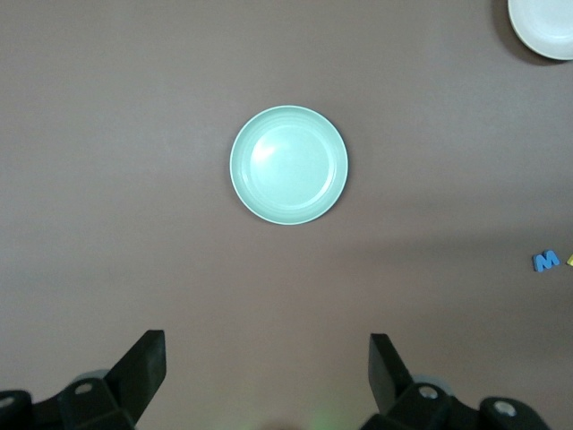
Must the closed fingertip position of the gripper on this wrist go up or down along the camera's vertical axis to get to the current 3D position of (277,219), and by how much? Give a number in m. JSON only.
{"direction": "up", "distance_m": 0.062}

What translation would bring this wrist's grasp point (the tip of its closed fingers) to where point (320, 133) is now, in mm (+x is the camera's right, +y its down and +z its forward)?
(64, -207, 428)

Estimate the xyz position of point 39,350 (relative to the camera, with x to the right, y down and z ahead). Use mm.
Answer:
(-503, 266, 693)

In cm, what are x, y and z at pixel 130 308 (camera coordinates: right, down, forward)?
(-30.9, 17.5, 67.1)

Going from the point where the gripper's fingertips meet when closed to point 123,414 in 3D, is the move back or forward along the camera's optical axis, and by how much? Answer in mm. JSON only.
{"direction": "back", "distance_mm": 78}

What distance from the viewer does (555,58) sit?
550mm

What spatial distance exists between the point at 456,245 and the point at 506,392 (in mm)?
315

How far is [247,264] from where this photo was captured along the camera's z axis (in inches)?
25.43

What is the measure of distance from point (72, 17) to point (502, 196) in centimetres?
80.5

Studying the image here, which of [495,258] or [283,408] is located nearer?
[495,258]

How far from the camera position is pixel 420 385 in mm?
109

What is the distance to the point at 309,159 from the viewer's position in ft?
1.983

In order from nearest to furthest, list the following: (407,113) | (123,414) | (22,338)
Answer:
1. (123,414)
2. (407,113)
3. (22,338)

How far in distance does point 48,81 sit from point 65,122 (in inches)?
2.87

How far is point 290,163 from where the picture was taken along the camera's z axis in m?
0.607

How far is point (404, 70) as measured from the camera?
57.9 centimetres

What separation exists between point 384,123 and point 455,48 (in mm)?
164

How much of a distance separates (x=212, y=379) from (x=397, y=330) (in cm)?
37.5

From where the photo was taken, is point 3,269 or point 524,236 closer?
point 524,236

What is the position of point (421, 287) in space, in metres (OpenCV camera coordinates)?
(0.244, 0.126, 0.639)

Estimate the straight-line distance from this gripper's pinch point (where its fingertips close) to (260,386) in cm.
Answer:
59.0

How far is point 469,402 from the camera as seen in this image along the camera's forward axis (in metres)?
0.673

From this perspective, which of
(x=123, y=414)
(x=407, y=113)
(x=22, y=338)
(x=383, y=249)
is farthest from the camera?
(x=22, y=338)

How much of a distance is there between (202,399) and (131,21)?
0.714 metres

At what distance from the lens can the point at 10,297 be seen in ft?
2.220

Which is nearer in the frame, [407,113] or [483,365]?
[407,113]

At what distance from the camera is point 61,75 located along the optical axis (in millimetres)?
603
